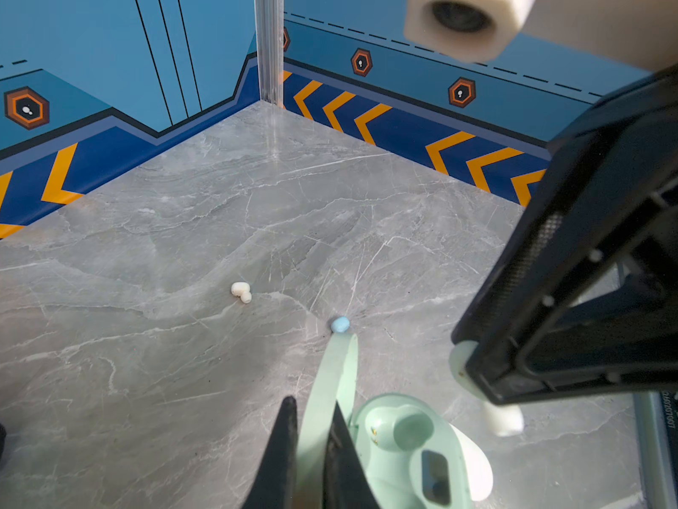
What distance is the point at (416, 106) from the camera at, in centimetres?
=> 57 centimetres.
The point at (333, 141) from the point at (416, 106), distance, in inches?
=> 7 inches.
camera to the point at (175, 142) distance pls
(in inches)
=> 21 inches.
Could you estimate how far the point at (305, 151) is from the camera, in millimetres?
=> 532 millimetres.
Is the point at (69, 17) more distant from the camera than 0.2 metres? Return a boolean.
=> True
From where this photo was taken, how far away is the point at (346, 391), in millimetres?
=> 105 millimetres.
